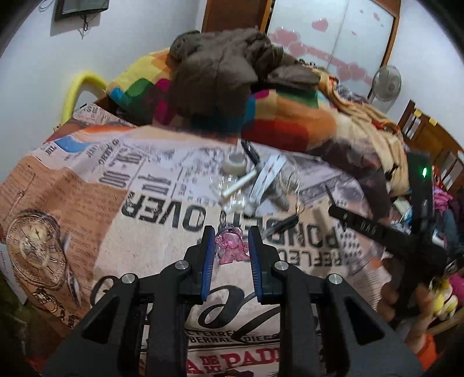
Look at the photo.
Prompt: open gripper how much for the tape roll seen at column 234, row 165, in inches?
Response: Close to 1.4 in.

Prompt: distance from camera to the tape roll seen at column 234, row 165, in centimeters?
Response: Looks like 27.6 cm.

